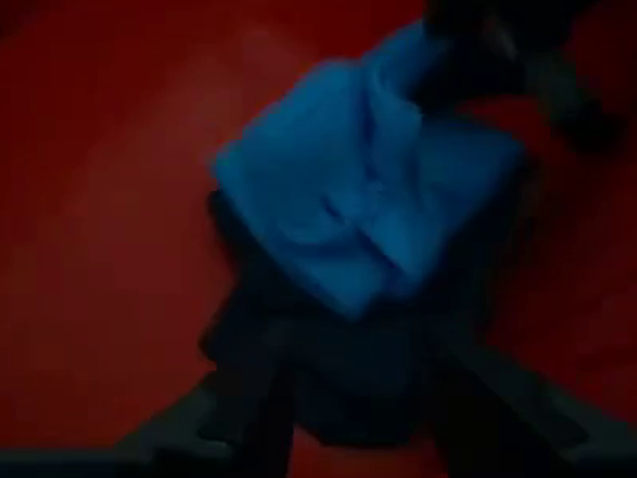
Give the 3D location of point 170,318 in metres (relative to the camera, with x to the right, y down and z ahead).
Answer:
(-0.079, 0.042, 0.276)

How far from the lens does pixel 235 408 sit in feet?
0.22

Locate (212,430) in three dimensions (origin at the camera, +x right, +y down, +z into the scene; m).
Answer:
(-0.013, 0.023, 0.061)

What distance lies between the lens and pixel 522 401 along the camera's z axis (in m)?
0.07

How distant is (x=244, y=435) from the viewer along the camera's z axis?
0.06m

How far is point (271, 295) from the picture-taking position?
258 mm

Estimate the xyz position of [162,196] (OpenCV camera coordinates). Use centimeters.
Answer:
(-8.7, -2.3, 29.0)

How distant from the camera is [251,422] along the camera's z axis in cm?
6.3

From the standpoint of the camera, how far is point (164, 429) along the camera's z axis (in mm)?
61

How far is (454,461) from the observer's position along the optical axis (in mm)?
87

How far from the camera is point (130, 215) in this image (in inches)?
11.27

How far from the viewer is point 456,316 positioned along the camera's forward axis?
253 millimetres
